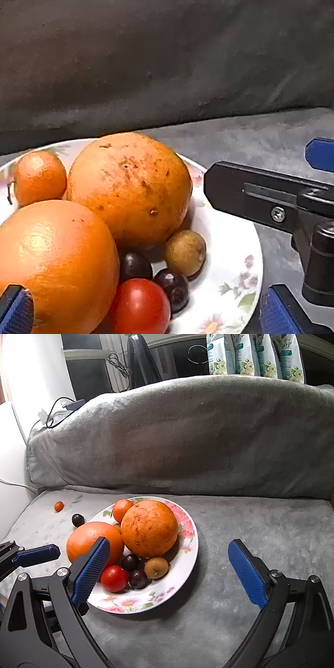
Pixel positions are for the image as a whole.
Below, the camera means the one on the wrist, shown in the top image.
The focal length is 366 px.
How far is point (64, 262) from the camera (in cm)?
14.1
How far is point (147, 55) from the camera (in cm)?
28.9
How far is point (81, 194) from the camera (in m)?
0.199
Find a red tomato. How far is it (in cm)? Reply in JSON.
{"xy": [139, 311], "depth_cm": 16.6}
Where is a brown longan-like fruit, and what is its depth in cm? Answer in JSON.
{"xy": [186, 253], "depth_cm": 20.5}
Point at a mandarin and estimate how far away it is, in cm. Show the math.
Location: (40, 176)
Opposite edges: (12, 183), (65, 170)
Size in pixels = √((65 − 12)² + (183 − 170)²) = 55 px
True size ≈ 3.3 cm
Distance = focal length × true size / size in pixels = 366 × 3.3 / 55 = 22.0 cm
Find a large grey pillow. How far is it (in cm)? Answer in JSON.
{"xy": [34, 37], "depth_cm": 23.5}
